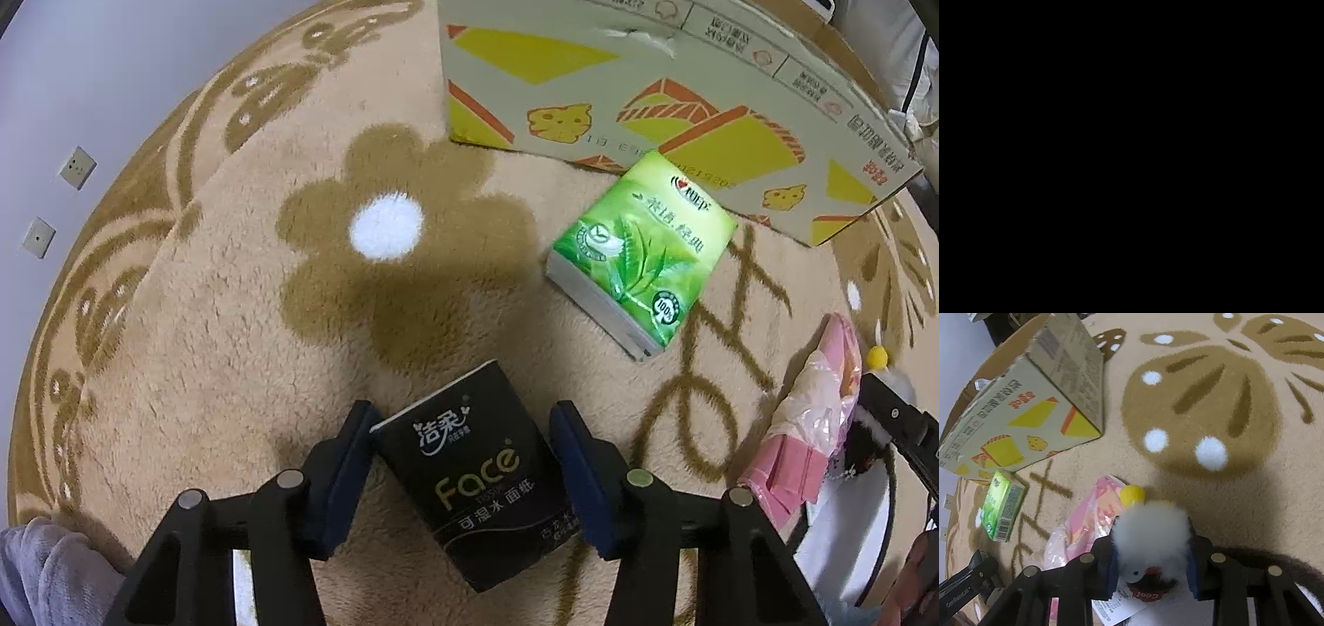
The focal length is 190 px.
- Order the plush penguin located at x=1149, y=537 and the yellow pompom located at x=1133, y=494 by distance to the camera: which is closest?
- the plush penguin
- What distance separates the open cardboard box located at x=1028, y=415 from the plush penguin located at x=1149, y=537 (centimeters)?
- 13.3 centimeters
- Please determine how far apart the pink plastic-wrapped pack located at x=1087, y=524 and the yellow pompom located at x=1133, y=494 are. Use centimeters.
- 3.9 centimeters
